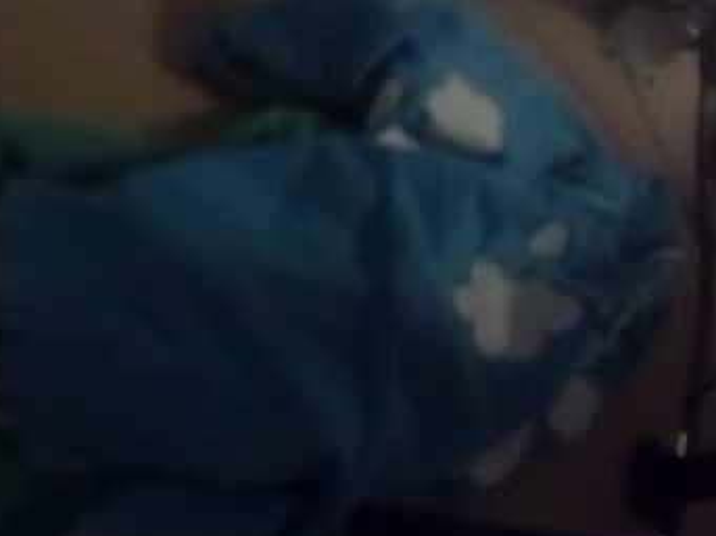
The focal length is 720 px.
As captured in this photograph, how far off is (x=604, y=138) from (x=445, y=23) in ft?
0.595

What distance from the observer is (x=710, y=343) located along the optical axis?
18.33 inches

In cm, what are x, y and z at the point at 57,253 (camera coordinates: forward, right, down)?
(25.6, -11.3, -0.7)

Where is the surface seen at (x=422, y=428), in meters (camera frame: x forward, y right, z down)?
(0.305, 0.029, 0.067)

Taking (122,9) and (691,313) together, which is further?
(691,313)

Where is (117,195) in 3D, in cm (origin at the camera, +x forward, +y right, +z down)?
(27.7, -9.5, -3.0)

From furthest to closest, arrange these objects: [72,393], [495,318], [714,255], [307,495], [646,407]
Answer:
[714,255] > [646,407] > [495,318] > [307,495] > [72,393]

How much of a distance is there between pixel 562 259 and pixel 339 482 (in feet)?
0.589

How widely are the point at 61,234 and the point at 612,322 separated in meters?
0.272

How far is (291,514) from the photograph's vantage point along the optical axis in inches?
11.22

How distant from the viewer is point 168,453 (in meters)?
0.250

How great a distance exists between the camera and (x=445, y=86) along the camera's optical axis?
0.358 meters

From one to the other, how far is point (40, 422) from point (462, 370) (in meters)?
0.177

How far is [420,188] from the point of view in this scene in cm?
32.8

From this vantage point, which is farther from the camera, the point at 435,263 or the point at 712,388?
the point at 712,388

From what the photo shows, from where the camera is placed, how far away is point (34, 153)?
1.044 ft

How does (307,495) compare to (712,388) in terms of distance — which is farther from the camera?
(712,388)

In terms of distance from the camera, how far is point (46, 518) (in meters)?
0.242

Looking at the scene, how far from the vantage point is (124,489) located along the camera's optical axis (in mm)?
252

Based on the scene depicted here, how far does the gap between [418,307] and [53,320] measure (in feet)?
0.493

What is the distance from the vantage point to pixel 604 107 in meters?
0.502

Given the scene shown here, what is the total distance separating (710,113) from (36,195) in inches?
20.99

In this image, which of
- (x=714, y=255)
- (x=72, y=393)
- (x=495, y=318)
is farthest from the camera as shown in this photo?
(x=714, y=255)
